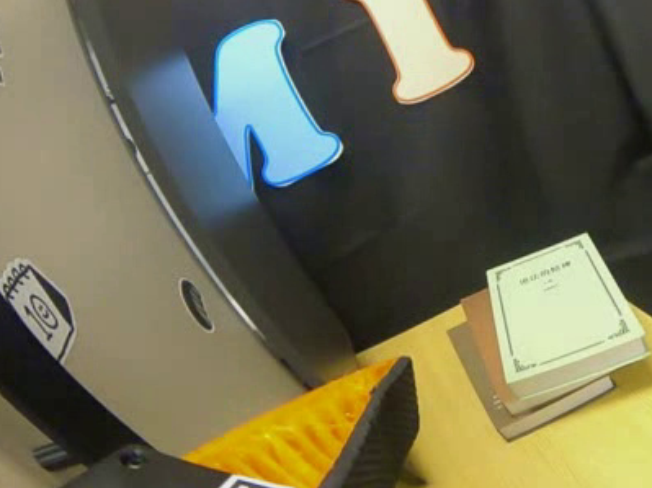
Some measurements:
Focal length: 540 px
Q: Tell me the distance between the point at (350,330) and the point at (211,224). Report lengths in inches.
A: 24.3in
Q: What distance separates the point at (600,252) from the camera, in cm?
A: 96.0cm
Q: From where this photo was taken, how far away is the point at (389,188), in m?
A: 0.947m
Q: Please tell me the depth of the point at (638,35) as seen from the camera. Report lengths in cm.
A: 66.0cm
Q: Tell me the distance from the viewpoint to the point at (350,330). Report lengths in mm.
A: 1027mm
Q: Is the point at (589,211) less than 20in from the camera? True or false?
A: False
